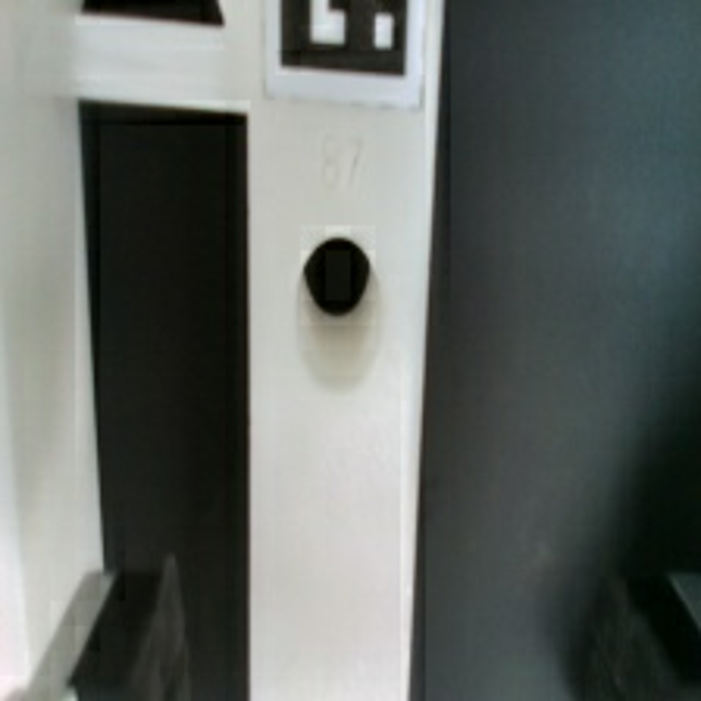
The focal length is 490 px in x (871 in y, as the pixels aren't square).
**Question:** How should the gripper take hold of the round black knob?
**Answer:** Centre the open fingers around the knob, then close them gently on its sides.

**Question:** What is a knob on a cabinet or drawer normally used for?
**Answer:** Pulling it open or shut

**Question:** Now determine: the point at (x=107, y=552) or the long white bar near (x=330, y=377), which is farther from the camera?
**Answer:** Checking the point at (x=107, y=552) against the long white bar near (x=330, y=377), the farther from the camera turns out to be the point at (x=107, y=552).

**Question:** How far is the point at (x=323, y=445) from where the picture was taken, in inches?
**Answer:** The estimated depth of the point at (x=323, y=445) from the camera is 3.5 inches.

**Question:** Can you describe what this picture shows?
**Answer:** A close view from a gripper of a pale upright panel with a round black knob, the number 87 faintly marked above it, part of a black-and-white square marker at the top, and dark areas on either side.

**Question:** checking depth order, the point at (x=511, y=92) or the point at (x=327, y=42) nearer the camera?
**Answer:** Between the point at (x=511, y=92) and the point at (x=327, y=42), the lens is nearest to the point at (x=327, y=42).

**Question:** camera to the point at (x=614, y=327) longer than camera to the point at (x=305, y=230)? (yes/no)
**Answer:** yes

